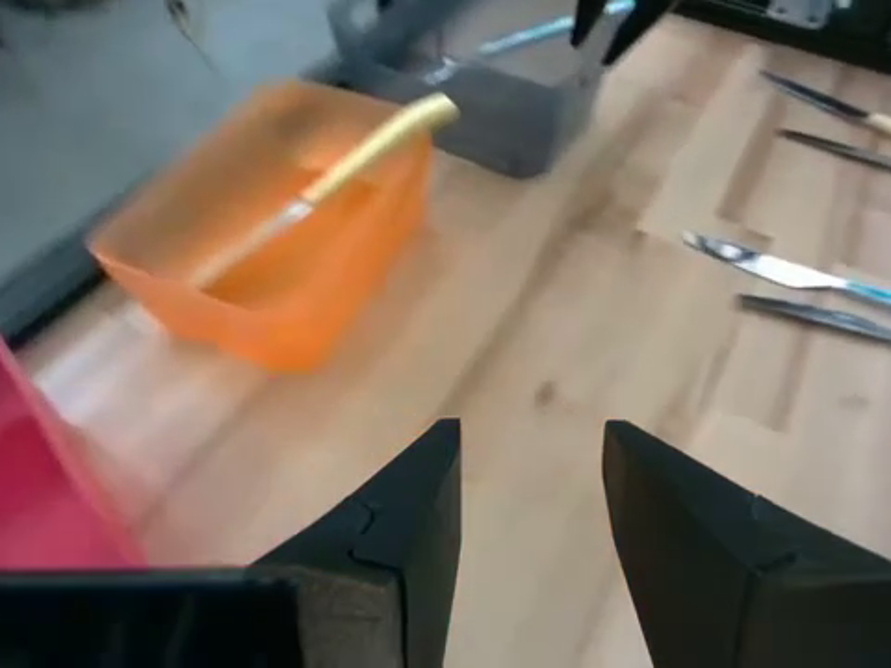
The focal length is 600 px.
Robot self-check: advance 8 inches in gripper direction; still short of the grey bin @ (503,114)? Yes
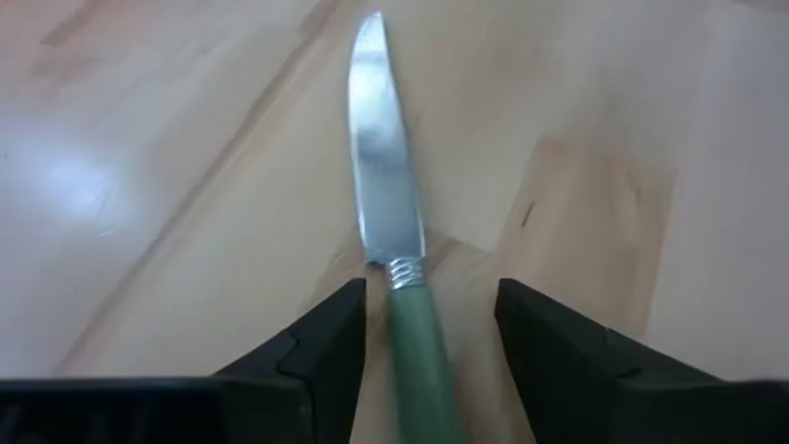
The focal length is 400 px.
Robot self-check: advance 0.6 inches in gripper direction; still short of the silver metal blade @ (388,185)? Yes
